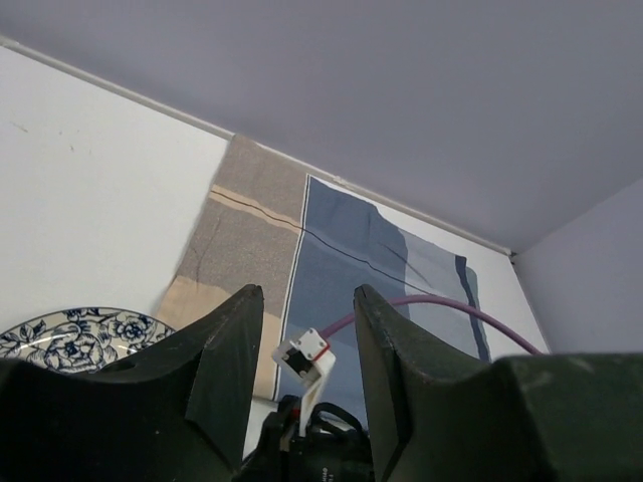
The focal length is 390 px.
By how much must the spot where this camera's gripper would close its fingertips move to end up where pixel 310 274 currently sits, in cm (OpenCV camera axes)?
(-1.3, 2.3, 41.2)

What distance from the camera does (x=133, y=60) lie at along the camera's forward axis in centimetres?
56.6

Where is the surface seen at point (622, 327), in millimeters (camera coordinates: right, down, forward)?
(589, 160, 769)

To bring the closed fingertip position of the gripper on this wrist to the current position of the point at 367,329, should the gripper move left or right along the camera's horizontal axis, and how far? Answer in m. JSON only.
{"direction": "right", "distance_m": 0.017}

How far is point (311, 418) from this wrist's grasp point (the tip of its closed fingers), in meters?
0.20

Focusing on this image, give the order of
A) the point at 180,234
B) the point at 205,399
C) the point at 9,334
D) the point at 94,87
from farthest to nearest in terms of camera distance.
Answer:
1. the point at 94,87
2. the point at 180,234
3. the point at 9,334
4. the point at 205,399

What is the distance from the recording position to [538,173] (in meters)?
0.79

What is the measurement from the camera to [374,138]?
2.298 feet

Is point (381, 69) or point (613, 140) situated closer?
point (381, 69)

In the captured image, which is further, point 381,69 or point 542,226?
point 542,226

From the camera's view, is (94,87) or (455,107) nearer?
(94,87)

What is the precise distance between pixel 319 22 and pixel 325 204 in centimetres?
27.3

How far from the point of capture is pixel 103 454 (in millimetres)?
50

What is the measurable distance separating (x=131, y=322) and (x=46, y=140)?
0.26m

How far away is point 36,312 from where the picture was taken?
0.35 meters

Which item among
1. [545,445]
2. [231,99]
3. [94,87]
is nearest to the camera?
[545,445]

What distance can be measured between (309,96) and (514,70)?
12.83 inches

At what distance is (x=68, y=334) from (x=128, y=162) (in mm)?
245

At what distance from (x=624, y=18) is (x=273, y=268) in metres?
0.61

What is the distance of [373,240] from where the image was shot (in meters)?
0.69

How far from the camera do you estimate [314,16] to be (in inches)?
21.01

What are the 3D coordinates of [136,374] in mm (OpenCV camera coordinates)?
(-32, 21, 66)

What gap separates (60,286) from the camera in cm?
37.8

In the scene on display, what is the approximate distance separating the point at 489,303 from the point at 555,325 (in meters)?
0.21

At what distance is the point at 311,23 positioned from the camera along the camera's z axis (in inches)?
21.28

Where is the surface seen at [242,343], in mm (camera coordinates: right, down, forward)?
(-23, 28, 112)

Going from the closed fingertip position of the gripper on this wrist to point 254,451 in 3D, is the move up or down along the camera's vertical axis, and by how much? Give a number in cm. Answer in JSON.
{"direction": "down", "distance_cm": 15.1}
